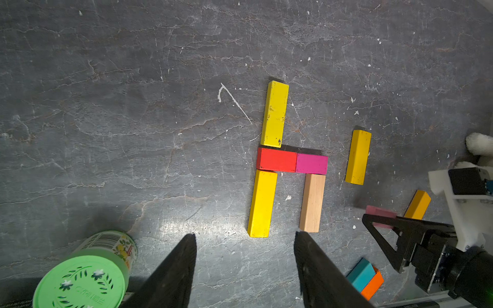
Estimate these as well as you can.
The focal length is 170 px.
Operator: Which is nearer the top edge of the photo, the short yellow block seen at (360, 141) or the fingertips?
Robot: The short yellow block seen at (360, 141).
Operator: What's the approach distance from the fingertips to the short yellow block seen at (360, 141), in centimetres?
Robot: ~21.5 cm.
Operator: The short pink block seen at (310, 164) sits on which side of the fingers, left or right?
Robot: Right.
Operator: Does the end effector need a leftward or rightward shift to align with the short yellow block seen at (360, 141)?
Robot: Right.
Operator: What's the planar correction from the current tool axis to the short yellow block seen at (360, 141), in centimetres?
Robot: 20.3 cm right, 4.1 cm down.
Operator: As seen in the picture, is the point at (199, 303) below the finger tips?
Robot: Yes.
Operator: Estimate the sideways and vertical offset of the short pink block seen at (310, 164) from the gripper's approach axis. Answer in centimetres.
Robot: 10.2 cm right, 5.6 cm down.
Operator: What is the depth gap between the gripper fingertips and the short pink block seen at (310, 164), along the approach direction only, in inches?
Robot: ~6.7 in.
